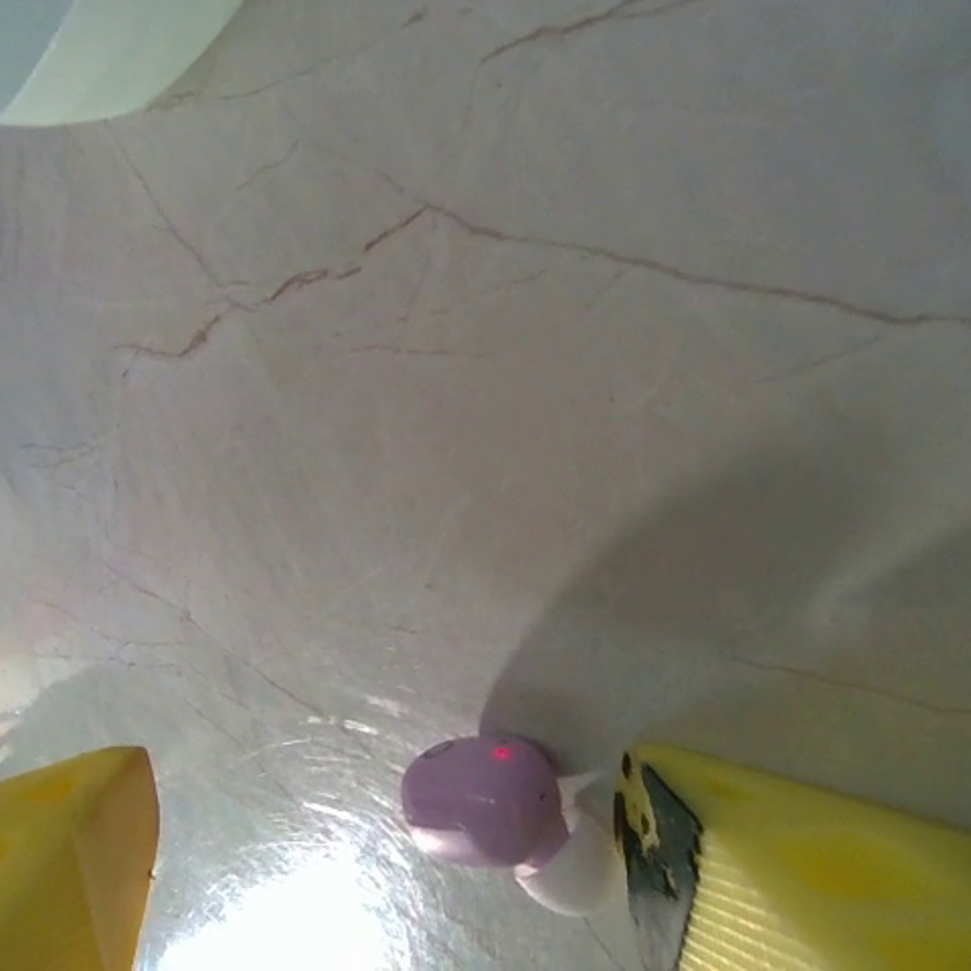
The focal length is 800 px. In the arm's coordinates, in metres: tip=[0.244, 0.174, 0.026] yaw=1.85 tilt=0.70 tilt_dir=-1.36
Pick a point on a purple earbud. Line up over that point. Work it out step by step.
Purple earbud: pixel (484, 800)
Where the gripper would land: (438, 740)
Error right in the image: about 0.009 m
Error up in the image: about -0.002 m
Image right, in the arm's axes = (cos(yaw), sin(yaw)) = (cos(1.85), sin(1.85)) = (-0.276, 0.961)
Image up, in the arm's axes = (-sin(yaw), cos(yaw)) = (-0.961, -0.276)
Move = error right * image right + error up * image up = 0.009 * (-0.276, 0.961) + (-0.002) * (-0.961, -0.276) = (-0.001, 0.009) m
Goal = tip + move = (0.244, 0.174) + (-0.001, 0.009) = (0.243, 0.183) m
Distance to move = sqrt((-0.001)^2 + 0.009^2) = 0.009 m
Lined up before moving (within 0.02 m)? 0.009 < 0.02, so yes
